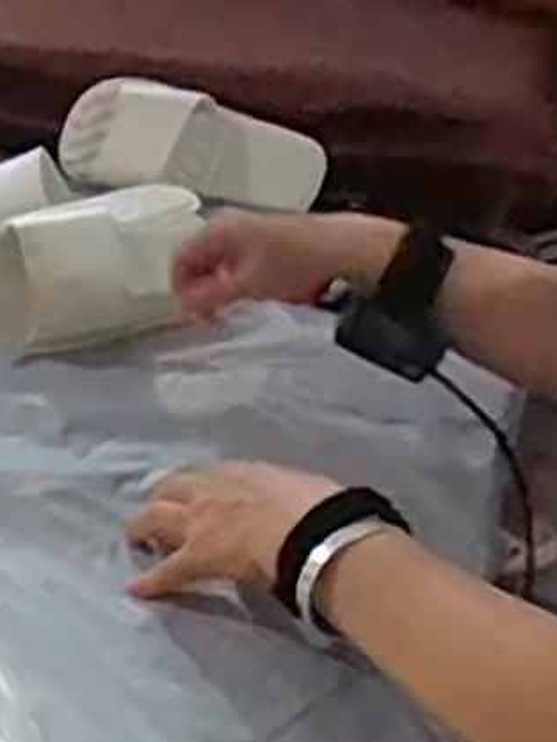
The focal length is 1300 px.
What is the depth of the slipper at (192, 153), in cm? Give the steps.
Edges: (60, 130), (328, 166)
True size across the line of sight ≈ 23.8 cm
Size in pixels = √((328 - 60)² + (166 - 130)²) = 270 px
Distance = focal length × true size / size in pixels = 1300 × 23.8 / 270 = 114.6 cm
